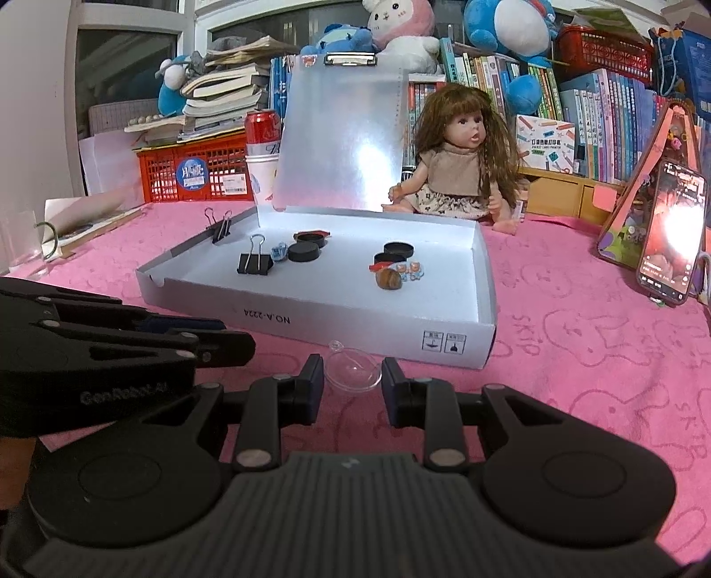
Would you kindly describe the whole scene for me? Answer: A black gripper reaches in from the bottom of the view, with a small clear, round object between its fingertips. Beyond it, a shallow white box holds binder clips and a few small items, and a long-haired doll sits behind it. Rows of books, plush toys and baskets fill the background.
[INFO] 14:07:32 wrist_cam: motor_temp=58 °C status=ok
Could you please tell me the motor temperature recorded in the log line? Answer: 58 °C
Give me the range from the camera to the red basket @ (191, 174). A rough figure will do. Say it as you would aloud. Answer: Sixty-eight centimetres.
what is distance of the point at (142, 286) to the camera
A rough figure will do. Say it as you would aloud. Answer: Twenty-six centimetres.
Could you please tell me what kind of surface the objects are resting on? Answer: They are on a table covered with a pink patterned cloth.
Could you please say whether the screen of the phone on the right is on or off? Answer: It is on.
